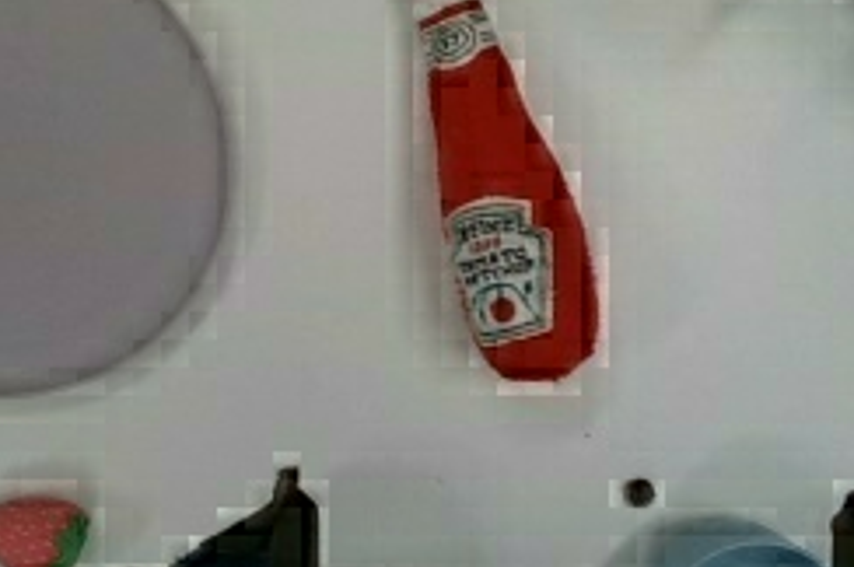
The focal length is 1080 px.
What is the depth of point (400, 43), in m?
0.52
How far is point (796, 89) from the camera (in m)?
0.54
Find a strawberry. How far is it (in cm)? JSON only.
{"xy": [36, 526], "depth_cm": 52.8}
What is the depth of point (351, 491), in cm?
52.9
